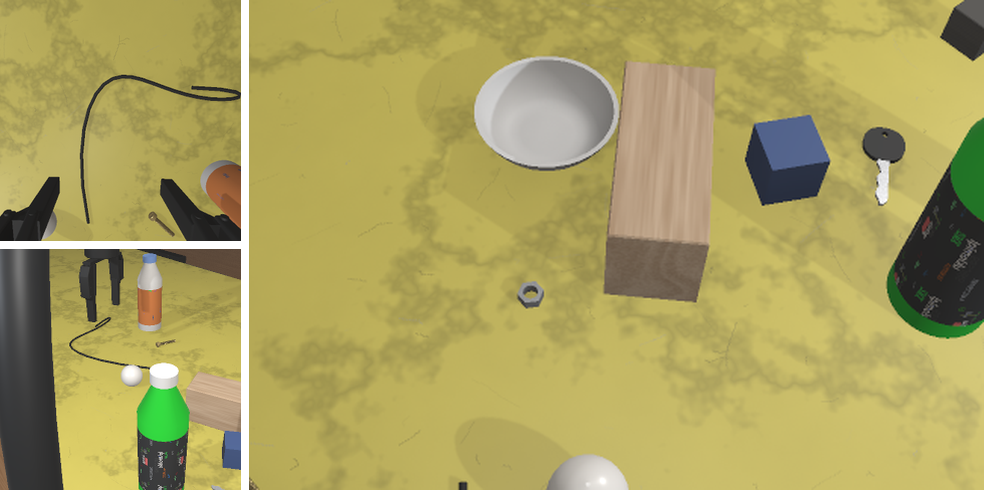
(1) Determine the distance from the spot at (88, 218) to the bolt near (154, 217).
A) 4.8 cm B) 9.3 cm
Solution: B
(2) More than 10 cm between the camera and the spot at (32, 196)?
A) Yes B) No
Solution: A
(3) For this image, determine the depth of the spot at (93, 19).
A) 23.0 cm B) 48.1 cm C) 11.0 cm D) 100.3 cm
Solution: A
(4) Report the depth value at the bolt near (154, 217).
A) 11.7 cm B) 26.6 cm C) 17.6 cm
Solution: B
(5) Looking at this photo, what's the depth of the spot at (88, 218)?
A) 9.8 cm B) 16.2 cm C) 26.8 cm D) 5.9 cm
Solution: C
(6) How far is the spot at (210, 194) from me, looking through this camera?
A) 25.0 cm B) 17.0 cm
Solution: A
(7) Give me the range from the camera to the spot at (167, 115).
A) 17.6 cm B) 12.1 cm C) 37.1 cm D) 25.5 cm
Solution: D
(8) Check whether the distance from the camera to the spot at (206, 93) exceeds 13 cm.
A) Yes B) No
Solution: A
